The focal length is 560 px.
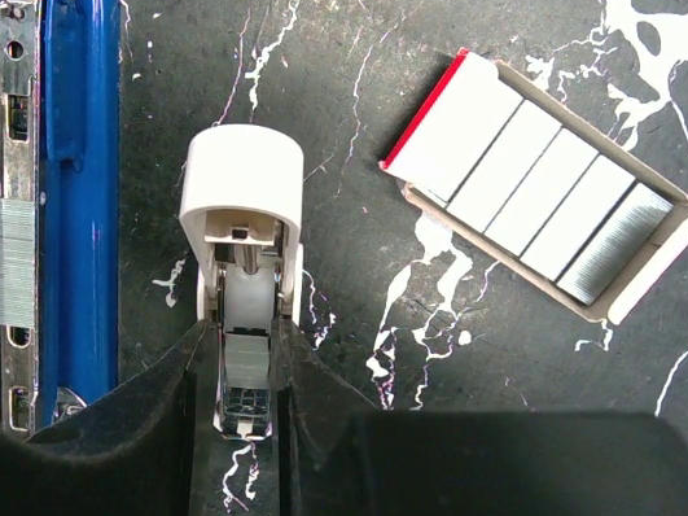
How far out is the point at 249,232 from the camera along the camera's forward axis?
0.123 meters

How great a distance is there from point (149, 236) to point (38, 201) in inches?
1.50

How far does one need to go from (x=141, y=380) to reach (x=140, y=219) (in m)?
0.076

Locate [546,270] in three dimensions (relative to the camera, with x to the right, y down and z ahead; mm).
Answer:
(56, 4, 167)

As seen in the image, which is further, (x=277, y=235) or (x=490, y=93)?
(x=490, y=93)

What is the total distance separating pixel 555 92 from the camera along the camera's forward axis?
0.161m

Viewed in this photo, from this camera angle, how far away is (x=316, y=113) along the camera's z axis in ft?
0.516

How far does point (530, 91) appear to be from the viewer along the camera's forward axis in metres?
0.154

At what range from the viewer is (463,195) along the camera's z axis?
160 mm

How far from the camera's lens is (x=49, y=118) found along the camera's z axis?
0.409 ft

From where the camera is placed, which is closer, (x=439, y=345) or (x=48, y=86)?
(x=48, y=86)

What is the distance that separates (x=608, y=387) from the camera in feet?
0.613

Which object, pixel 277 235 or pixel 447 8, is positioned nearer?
pixel 277 235

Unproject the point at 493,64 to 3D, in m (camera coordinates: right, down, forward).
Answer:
(0.035, -0.047, 0.141)

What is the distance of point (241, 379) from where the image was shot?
153 mm

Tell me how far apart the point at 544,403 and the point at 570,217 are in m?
0.062

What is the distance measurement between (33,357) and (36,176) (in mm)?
49
